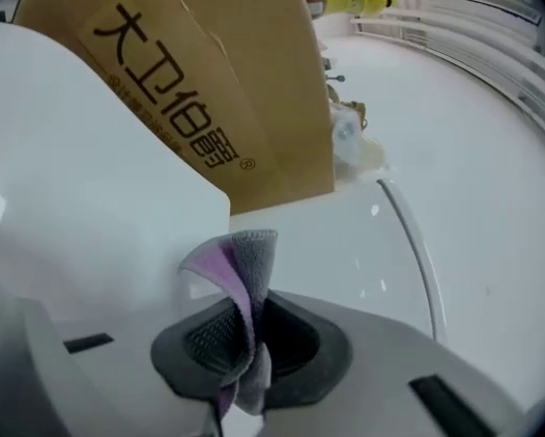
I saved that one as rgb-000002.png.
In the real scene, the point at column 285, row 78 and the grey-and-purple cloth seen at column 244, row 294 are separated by 27.2 centimetres, point to point.
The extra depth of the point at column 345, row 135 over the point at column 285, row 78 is 8.2 centimetres.
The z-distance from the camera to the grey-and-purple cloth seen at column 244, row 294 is 9.3 centimetres.
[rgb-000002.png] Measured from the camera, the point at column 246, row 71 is 17.1 centimetres away.
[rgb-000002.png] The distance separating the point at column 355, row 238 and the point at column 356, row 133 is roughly 20.6 centimetres.
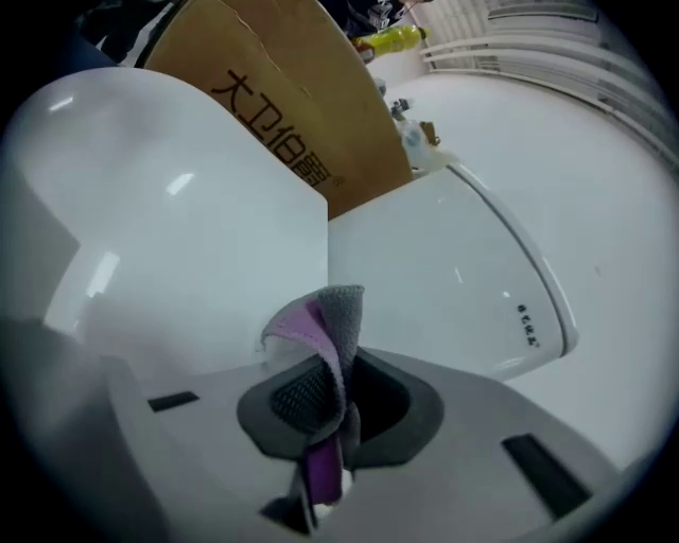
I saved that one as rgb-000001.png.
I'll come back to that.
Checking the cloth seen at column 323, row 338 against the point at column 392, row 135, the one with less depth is the cloth seen at column 323, row 338.
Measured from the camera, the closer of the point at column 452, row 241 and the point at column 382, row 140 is the point at column 452, row 241.
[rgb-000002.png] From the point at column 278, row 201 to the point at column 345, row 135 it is 24.7 centimetres.
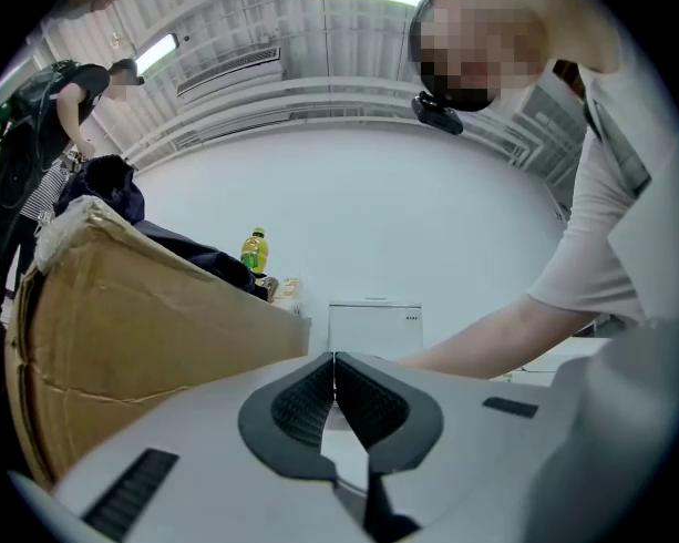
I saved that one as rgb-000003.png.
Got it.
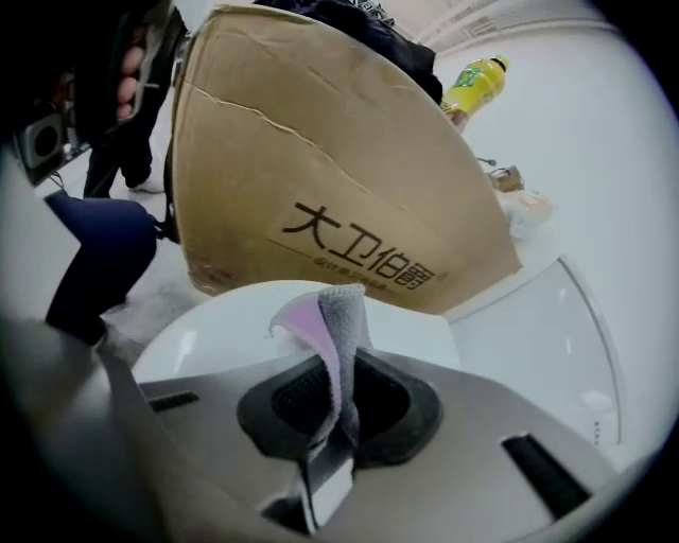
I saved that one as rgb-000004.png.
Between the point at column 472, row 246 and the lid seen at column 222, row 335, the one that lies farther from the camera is the point at column 472, row 246.
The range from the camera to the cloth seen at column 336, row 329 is 9.7 centimetres.
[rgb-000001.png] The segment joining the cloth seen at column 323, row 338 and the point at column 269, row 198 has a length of 20.0 centimetres.
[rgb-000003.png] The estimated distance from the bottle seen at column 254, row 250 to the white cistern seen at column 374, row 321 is 45.4 centimetres.
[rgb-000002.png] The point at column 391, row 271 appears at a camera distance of 17.2 centimetres.
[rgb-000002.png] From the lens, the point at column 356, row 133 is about 26.8 centimetres away.
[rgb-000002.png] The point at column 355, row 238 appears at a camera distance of 20.8 centimetres.
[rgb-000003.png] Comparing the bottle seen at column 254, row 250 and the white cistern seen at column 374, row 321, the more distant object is the white cistern.
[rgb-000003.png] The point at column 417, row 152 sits 126.8 centimetres from the camera.
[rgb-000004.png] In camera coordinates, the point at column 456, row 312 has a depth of 46.7 centimetres.
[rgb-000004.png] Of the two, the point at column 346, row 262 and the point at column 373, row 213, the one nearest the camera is the point at column 373, row 213.
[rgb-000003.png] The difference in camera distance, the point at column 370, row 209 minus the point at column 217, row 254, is 87.2 centimetres.
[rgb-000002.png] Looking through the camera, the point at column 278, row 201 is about 45.1 centimetres away.
